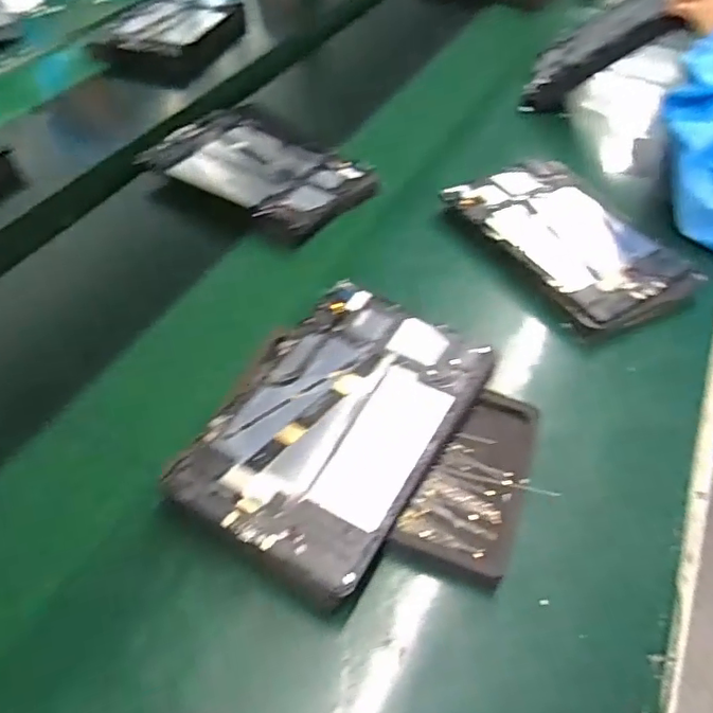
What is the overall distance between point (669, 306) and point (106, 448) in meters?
0.548

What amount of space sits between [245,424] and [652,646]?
32.1cm

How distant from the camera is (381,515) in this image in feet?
1.282

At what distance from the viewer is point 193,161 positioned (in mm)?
705

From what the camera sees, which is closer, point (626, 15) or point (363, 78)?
point (626, 15)

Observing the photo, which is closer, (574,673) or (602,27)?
(574,673)

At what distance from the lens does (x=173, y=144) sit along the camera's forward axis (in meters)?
0.736

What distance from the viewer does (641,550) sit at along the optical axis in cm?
42.9

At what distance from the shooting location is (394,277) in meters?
0.616

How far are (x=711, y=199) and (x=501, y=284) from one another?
260 mm

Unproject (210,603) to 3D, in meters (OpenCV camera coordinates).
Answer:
(-0.098, 0.165, 0.392)

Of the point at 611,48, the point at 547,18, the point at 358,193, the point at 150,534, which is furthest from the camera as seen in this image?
the point at 547,18

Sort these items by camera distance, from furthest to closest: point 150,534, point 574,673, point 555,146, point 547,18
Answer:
point 547,18, point 555,146, point 150,534, point 574,673

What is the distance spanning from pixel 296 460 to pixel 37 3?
1.064m

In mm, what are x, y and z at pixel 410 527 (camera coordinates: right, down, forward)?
(39, 124, 423)

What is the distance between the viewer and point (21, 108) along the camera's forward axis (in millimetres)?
1035

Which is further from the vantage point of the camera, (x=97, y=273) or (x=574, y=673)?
(x=97, y=273)

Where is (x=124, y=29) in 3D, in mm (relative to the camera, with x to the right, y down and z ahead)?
(-366, -516, 962)

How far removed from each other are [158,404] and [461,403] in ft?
0.956

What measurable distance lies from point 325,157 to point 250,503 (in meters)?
0.478

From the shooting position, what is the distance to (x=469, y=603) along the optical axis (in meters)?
0.393

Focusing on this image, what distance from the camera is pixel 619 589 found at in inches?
15.98

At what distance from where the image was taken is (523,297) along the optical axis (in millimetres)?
599
